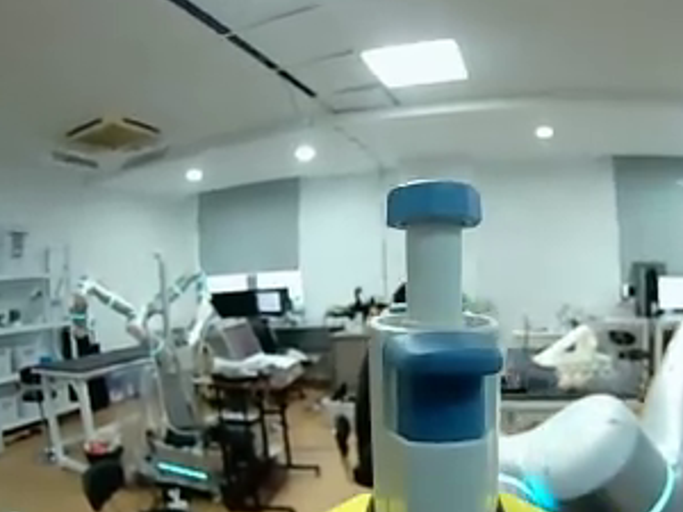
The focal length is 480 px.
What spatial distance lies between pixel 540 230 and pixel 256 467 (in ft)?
12.58

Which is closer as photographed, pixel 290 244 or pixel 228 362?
pixel 228 362

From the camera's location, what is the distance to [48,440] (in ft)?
11.27

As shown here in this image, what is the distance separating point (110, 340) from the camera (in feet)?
16.45

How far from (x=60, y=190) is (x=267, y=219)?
256.0 cm

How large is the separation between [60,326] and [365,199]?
364.6cm

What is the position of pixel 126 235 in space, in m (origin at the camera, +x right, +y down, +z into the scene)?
(-2.632, -0.309, 5.491)

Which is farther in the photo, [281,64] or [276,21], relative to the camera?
[281,64]

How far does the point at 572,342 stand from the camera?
7.118ft

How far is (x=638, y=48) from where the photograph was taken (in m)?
2.45

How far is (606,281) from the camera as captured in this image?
4.69m

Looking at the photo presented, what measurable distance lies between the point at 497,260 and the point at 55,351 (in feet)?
15.94

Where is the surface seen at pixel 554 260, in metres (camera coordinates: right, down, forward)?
(2.285, 0.016, 4.876)

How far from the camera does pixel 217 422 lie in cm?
293.1

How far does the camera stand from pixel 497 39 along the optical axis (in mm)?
2655

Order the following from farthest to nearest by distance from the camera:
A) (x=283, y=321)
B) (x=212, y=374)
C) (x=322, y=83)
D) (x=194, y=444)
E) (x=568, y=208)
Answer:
(x=283, y=321) > (x=568, y=208) > (x=322, y=83) > (x=194, y=444) > (x=212, y=374)

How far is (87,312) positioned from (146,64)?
157.0cm

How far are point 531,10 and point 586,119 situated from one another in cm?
177.6

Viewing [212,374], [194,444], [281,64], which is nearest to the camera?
[212,374]

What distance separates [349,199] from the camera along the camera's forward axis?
221.84 inches

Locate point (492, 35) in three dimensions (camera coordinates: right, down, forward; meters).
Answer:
(0.845, -1.361, 2.605)

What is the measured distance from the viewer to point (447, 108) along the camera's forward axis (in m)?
3.67

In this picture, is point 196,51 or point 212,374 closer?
point 212,374
